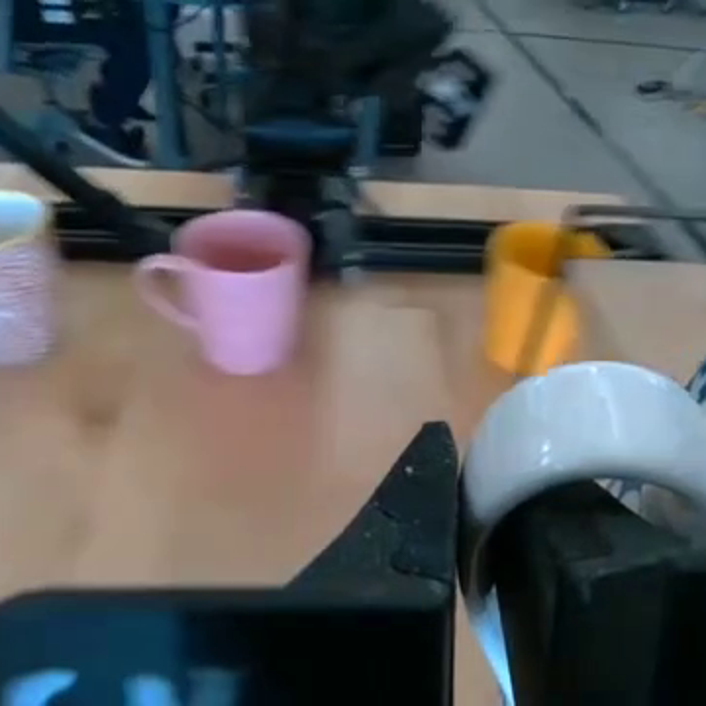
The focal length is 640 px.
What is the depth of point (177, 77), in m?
1.787
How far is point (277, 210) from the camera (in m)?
0.573
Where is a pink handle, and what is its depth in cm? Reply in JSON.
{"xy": [161, 263], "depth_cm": 44.8}
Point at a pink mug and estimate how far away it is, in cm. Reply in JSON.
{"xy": [218, 255], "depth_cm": 46.8}
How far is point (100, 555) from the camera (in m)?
0.360
